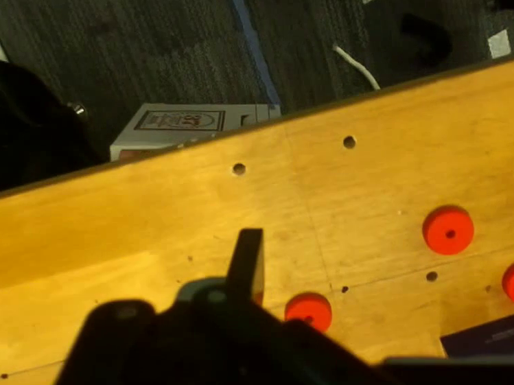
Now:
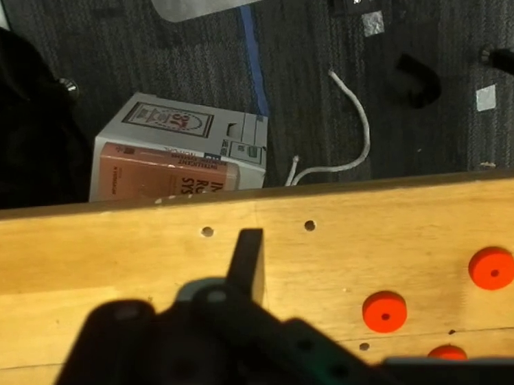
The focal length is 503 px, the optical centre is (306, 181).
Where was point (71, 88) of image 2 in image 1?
[79, 111]
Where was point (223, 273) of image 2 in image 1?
[264, 215]
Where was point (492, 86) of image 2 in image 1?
[503, 31]
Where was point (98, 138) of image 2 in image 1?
[113, 147]
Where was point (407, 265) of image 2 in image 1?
[465, 171]
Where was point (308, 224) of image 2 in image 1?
[347, 140]
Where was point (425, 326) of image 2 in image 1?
[495, 241]
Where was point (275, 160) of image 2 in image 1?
hidden
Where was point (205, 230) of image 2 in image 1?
[236, 168]
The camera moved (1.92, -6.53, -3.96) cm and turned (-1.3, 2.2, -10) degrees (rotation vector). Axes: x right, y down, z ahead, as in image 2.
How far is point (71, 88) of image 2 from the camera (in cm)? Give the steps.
In image 1: (79, 111)
Lens distortion: small
With the camera's turn undone = (79, 111) rotated by (1.3, -2.2, 10) degrees = (71, 57)
Disparity in y = 57 − 88 = -31 px
Pixels from centre = 57 − 181 = -124 px
Depth = (focal length × move down − pixels from centre × move ahead) / disparity = (503 × (-6.53) − (-124) × (-3.96)) / (-31) = (-3284.59 − 491.04) / (-31) = -3775.63 / (-31) = 121.8 cm
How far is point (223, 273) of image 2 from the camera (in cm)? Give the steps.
In image 1: (264, 215)
Lens distortion: small
With the camera's turn undone = (264, 215) rotated by (1.3, -2.2, 10) degrees = (240, 194)
Disparity in y = 194 − 273 = -79 px
Pixels from centre = 194 − 181 = 13 px
Depth = (focal length × move down − pixels from centre × move ahead) / disparity = (503 × (-6.53) − 13 × (-3.96)) / (-79) = (-3284.59 − (-51.48)) / (-79) = -3233.11 / (-79) = 40.9 cm
